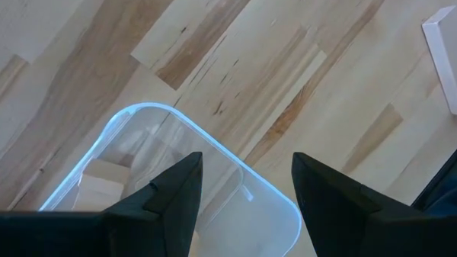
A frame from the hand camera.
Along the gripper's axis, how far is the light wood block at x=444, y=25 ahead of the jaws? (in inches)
The fingertips would draw level with the light wood block at x=444, y=25 after a forward move of 6.6 inches.
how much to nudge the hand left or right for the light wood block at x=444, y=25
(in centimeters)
To line the gripper up with the light wood block at x=444, y=25, it needs to move 20.5 centimeters to the right.
